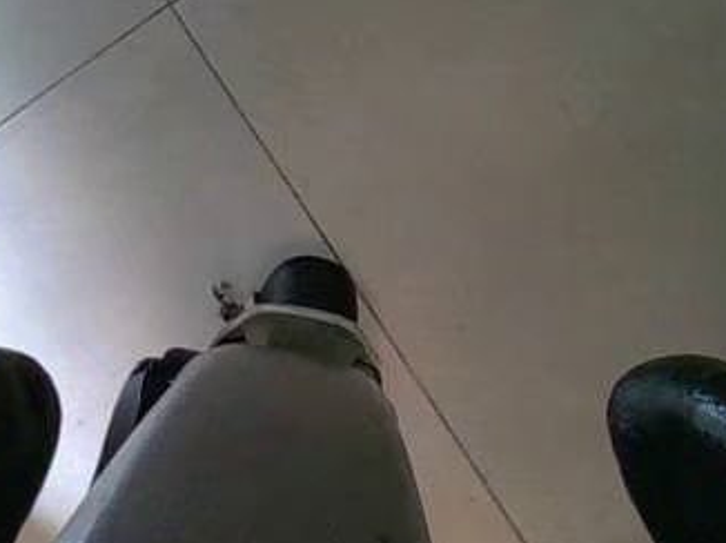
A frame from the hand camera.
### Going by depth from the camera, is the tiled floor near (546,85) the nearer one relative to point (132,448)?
nope

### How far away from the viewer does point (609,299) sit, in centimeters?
59.8 centimeters

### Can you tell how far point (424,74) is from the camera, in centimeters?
58.5 centimeters

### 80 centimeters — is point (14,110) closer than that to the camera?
yep

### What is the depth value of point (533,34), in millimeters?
584 millimeters

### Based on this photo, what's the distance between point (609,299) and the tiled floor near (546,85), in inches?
5.6 inches

